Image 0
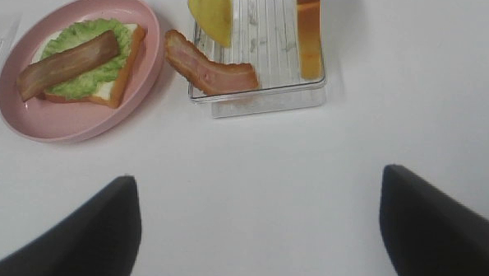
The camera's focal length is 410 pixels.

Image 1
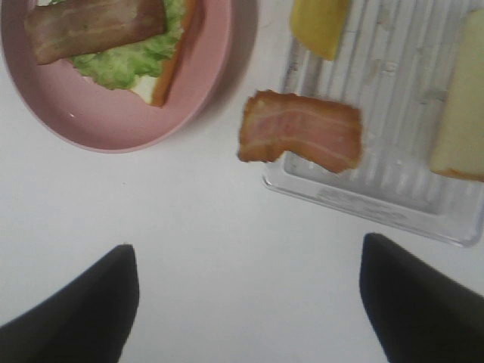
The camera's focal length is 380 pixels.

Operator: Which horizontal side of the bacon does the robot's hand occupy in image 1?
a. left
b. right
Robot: a
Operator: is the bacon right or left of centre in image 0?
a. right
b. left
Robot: b
